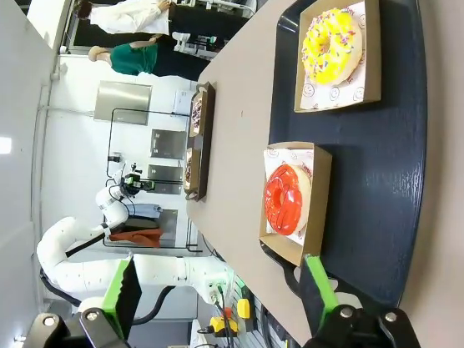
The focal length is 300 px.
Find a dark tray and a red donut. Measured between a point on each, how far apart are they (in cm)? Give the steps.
Dark tray: at (375, 140), depth ≈ 27.1 cm
Red donut: at (288, 188), depth ≈ 37.5 cm
Difference in the image plane ≈ 8.3 cm
Depth difference = 37.5 − 27.1 = 10.4 cm
Straight-line distance = √(difference in the image plane² + depth difference²) = √(8.3² + 10.4²) = 13.3 cm
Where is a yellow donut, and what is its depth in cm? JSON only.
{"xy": [332, 42], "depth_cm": 28.7}
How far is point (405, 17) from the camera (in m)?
0.221
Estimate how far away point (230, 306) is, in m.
1.018
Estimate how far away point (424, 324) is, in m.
0.188
